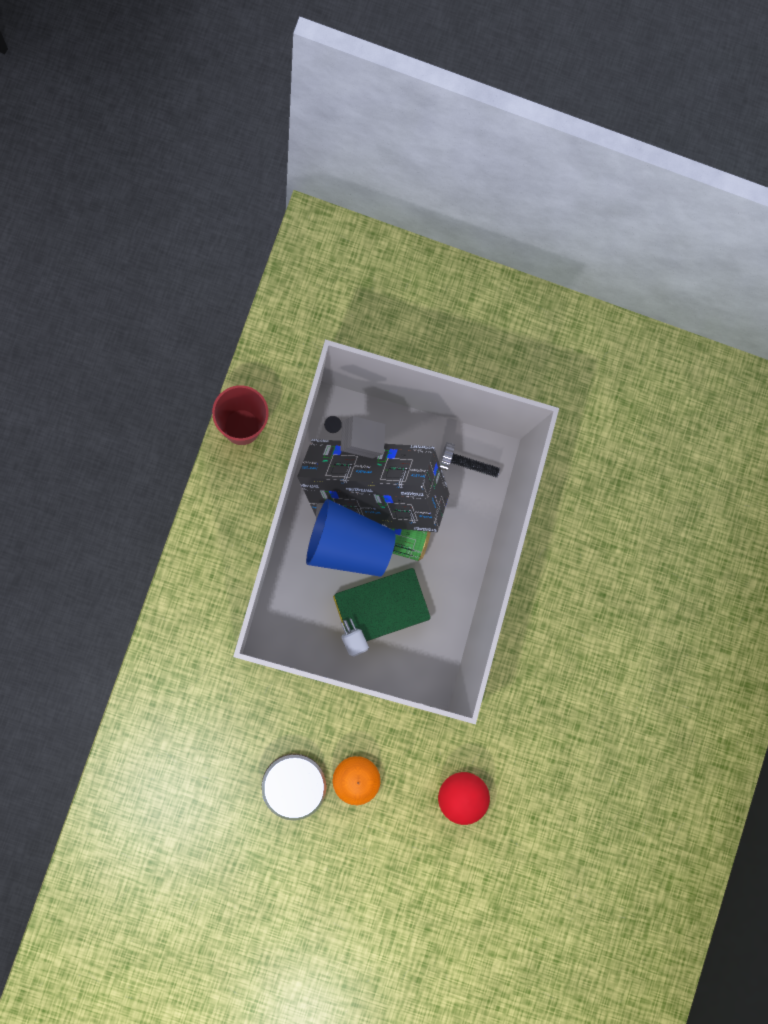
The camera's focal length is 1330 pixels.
**Question:** Quick one: depth of the bolt @ (x=465, y=462)?
**Answer:** 182 cm.

**Question:** Is the block @ (x=362, y=437) more in the foreground than the surface at (x=731, y=165)? Return a boolean.
**Answer:** True

**Question:** How far are the surface at (x=595, y=898) and the cup @ (x=349, y=542) from each other?
**Answer:** 62 cm.

